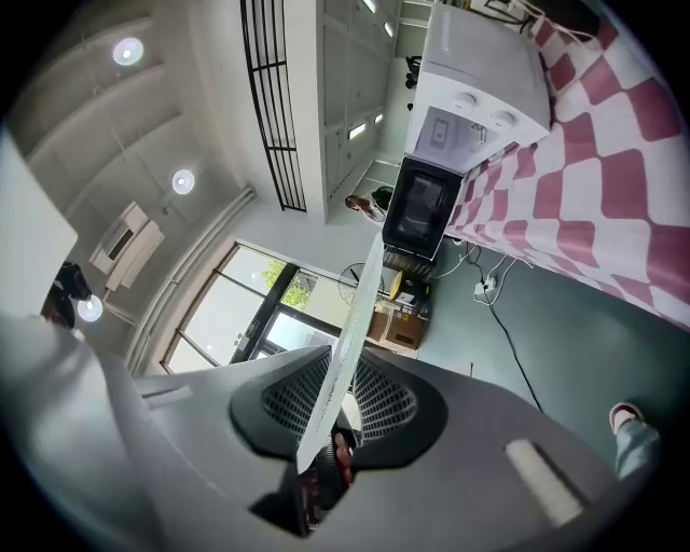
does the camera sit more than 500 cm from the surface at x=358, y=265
no

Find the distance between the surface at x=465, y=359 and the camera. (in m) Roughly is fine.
From the viewpoint of this photo, the surface at x=465, y=359 is 1.20 m away.

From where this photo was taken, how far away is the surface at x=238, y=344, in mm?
The surface at x=238, y=344 has a depth from the camera of 2721 mm.

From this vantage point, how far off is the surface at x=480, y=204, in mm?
From the lens, the surface at x=480, y=204 is about 371 mm away.

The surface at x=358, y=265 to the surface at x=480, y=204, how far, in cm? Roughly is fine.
Measured in 3D, the distance from the surface at x=358, y=265 to the surface at x=480, y=204 is 292 cm.

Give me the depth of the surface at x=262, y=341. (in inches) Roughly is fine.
Along the camera's viewing axis, the surface at x=262, y=341 is 113 in out.

